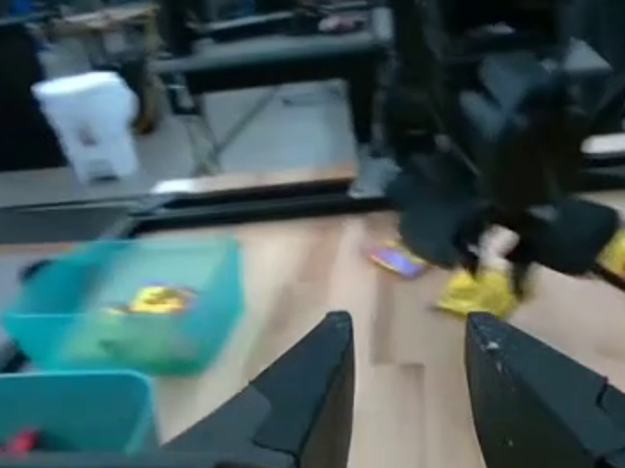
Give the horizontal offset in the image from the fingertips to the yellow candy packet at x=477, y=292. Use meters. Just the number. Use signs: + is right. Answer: 0.093
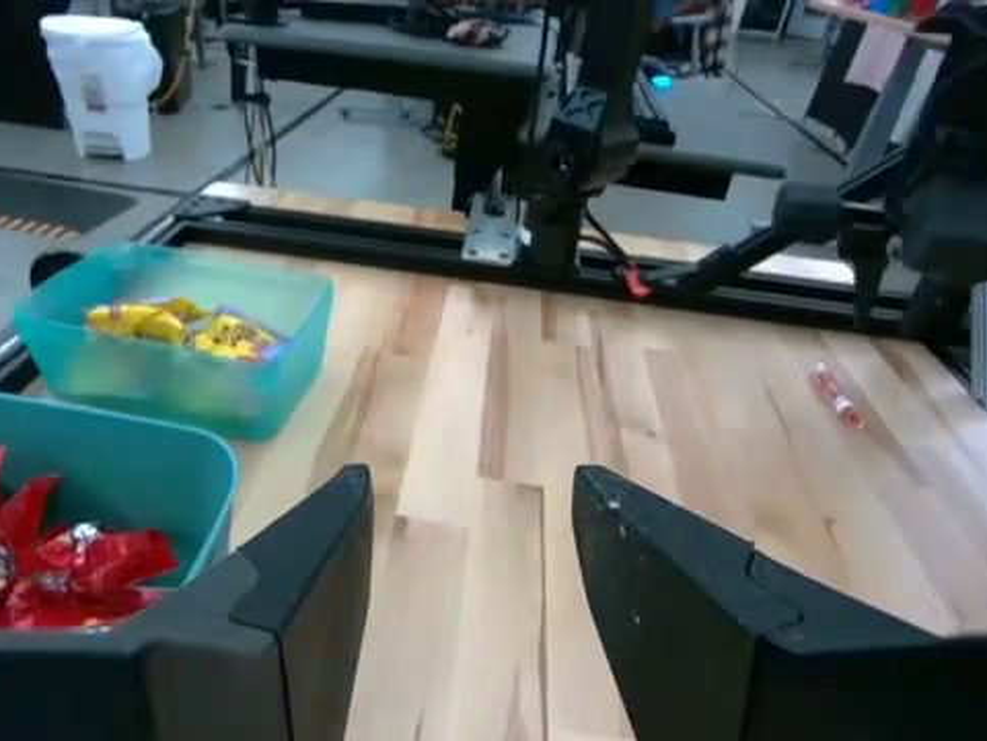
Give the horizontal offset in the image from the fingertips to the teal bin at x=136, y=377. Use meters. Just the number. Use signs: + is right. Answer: -0.188
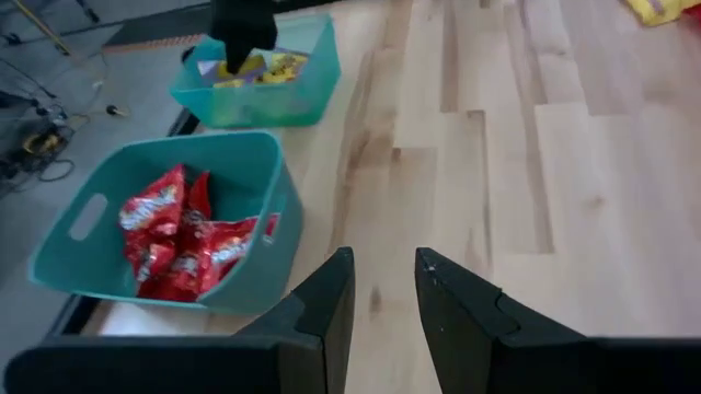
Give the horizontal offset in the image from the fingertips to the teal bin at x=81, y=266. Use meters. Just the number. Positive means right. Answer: -0.250
